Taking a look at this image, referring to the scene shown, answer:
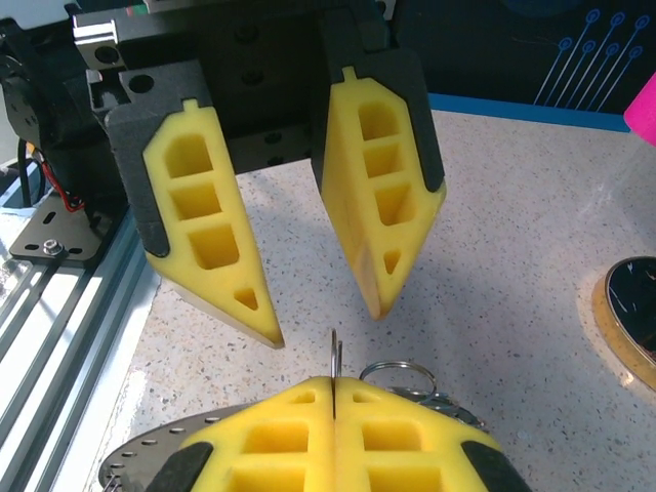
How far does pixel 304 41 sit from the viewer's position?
0.115 meters

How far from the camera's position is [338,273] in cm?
36.0

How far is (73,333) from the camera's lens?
0.295 m

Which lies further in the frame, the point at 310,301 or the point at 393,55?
the point at 310,301

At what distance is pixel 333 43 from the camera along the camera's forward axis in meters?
0.107

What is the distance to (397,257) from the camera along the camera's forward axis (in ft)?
0.350

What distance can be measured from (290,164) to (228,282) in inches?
14.82

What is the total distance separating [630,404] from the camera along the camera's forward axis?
305 mm

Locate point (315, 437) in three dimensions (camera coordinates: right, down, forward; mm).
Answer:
(-2, 31, 66)

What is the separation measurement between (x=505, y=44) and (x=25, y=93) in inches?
23.60

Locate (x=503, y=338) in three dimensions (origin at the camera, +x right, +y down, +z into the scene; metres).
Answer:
(0.145, 0.074, 0.333)

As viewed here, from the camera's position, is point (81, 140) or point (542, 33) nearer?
point (81, 140)

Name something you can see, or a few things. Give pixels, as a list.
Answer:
- small thin split ring [334,354]

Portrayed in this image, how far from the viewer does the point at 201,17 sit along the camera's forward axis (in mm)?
105

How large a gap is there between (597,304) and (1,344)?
48.1cm

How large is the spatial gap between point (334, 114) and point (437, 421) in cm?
7.9

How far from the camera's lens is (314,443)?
0.064 meters

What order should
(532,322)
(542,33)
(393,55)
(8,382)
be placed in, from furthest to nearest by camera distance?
(542,33) > (532,322) > (8,382) > (393,55)
